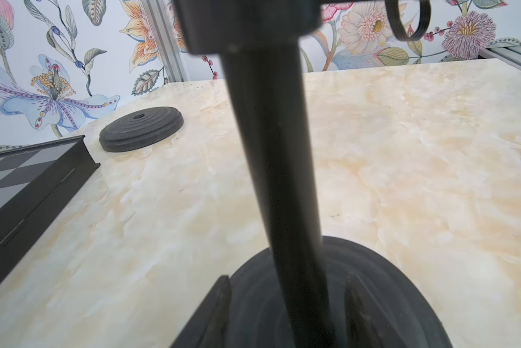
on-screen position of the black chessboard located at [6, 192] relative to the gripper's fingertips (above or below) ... above
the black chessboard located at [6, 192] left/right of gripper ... left
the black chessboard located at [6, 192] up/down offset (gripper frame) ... down 3 centimeters
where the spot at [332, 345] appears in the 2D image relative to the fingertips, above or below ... below
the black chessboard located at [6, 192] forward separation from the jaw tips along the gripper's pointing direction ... 10 centimeters
